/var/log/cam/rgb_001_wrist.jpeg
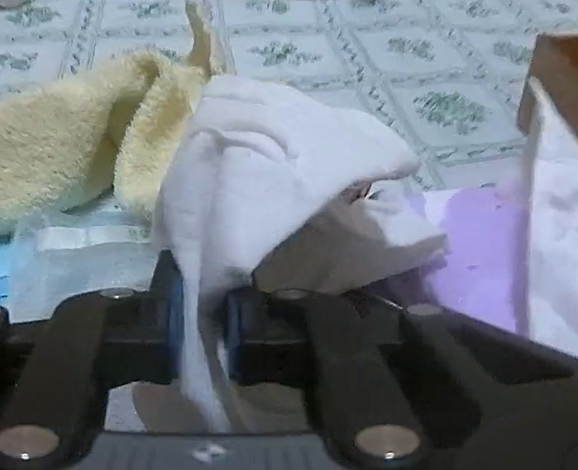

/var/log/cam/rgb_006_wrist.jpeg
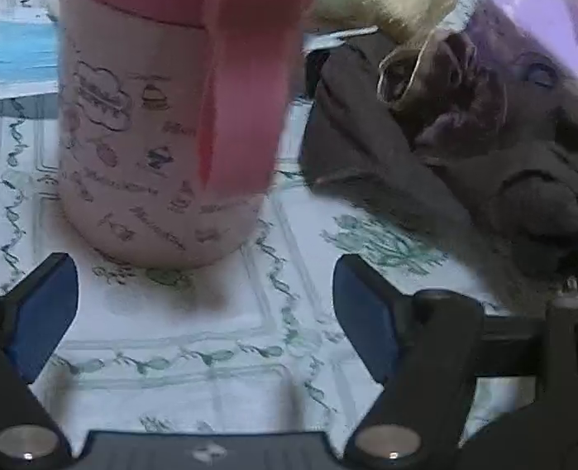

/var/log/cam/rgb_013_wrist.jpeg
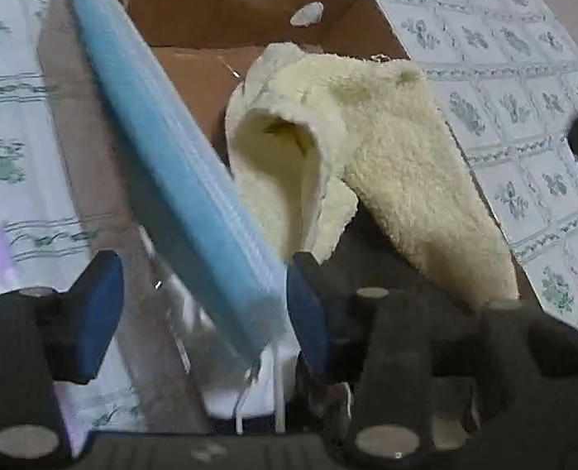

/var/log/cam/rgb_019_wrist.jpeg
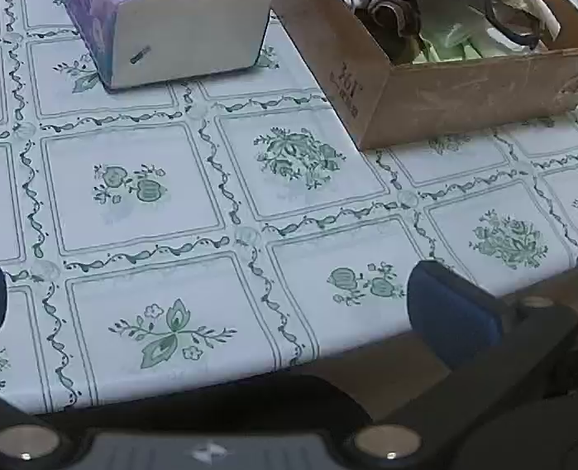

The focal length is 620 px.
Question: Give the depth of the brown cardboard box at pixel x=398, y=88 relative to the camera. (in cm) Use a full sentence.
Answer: Measured from the camera, the brown cardboard box at pixel x=398, y=88 is 33.5 cm away.

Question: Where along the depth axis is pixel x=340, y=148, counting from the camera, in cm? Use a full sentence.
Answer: The scene depth at pixel x=340, y=148 is 36.4 cm.

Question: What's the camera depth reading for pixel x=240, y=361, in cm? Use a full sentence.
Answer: As far as I can tell, pixel x=240, y=361 is 27.3 cm from the camera.

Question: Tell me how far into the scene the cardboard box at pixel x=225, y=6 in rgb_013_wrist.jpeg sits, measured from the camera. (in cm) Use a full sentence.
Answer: In camera coordinates, the cardboard box at pixel x=225, y=6 in rgb_013_wrist.jpeg has a depth of 34.3 cm.

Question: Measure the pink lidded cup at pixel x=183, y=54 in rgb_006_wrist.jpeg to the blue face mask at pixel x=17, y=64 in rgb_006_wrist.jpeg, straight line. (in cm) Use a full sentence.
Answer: Going straight from the pink lidded cup at pixel x=183, y=54 in rgb_006_wrist.jpeg to the blue face mask at pixel x=17, y=64 in rgb_006_wrist.jpeg covers 15.9 cm.

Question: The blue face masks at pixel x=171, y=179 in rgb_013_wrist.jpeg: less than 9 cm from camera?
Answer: No.

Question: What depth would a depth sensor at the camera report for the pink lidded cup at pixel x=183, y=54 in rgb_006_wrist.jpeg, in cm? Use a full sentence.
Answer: From where the picture was taken, the pink lidded cup at pixel x=183, y=54 in rgb_006_wrist.jpeg is about 15.7 cm away.

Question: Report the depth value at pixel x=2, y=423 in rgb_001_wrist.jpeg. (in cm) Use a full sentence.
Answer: Measured from the camera, pixel x=2, y=423 in rgb_001_wrist.jpeg is 6.2 cm away.

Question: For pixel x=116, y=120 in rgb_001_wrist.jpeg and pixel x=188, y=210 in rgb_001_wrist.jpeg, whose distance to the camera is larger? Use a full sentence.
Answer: Between pixel x=188, y=210 in rgb_001_wrist.jpeg and pixel x=116, y=120 in rgb_001_wrist.jpeg, the one that lies farther from the camera is pixel x=116, y=120 in rgb_001_wrist.jpeg.

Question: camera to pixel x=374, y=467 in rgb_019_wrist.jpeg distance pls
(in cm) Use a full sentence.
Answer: In camera coordinates, pixel x=374, y=467 in rgb_019_wrist.jpeg has a depth of 6.2 cm.

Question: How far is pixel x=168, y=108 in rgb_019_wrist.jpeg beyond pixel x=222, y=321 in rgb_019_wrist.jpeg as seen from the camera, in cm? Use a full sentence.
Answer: The distance from the camera to pixel x=168, y=108 in rgb_019_wrist.jpeg minus the distance to pixel x=222, y=321 in rgb_019_wrist.jpeg comes out to 6.5 cm.

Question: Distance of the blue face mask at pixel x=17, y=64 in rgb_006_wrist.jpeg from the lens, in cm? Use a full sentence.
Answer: The depth of the blue face mask at pixel x=17, y=64 in rgb_006_wrist.jpeg is 27.2 cm.

